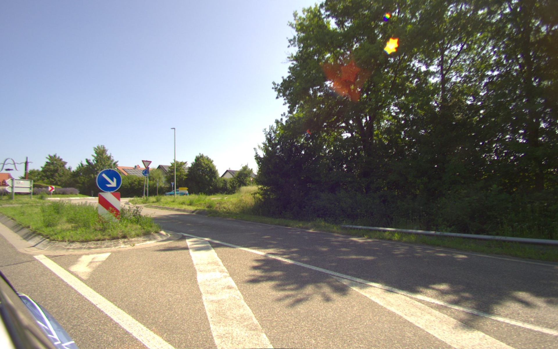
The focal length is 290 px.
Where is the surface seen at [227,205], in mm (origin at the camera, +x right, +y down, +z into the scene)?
(-3408, 2238, 20993)

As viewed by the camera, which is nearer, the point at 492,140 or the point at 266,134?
the point at 492,140

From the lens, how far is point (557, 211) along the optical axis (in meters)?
10.3

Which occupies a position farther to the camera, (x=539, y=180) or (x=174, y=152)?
(x=174, y=152)

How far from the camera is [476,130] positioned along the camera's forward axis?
43.9 ft

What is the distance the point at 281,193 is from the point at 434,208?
27.7 feet

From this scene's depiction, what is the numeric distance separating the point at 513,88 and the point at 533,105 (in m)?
0.77

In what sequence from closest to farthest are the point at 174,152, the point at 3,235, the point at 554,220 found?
the point at 3,235, the point at 554,220, the point at 174,152

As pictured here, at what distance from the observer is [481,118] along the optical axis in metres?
13.4

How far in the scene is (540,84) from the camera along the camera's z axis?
923cm

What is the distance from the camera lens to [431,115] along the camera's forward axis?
1288 cm

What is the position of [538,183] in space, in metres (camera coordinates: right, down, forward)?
(10.72, 0.39, 11.79)

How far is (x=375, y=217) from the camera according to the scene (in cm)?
1229

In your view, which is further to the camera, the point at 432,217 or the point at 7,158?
the point at 7,158

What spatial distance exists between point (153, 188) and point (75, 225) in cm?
5704

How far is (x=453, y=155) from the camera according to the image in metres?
12.5

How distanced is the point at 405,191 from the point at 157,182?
6206cm

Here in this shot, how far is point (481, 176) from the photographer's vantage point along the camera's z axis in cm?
1314

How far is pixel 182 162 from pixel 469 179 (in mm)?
56527

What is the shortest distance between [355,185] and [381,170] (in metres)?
1.42

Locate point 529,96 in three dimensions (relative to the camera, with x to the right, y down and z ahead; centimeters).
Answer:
(953, -281, 1086)

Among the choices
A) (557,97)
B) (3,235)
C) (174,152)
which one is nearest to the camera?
(3,235)

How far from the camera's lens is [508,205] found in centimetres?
954
